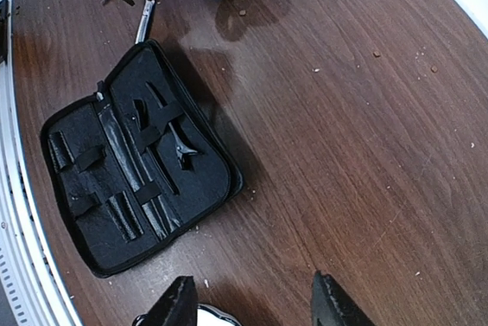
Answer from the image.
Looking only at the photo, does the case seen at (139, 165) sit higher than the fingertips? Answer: Yes.
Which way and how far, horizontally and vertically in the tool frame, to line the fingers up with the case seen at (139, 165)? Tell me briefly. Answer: The gripper should go 0.127m to the left and 0.073m down.
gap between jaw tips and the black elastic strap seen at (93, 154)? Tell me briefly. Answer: Around 0.292m to the black elastic strap seen at (93, 154).
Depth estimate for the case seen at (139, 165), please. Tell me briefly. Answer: Roughly 0.316m.
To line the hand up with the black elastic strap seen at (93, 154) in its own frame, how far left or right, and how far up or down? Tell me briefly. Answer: Shift 0.187m to the left and 0.062m down.
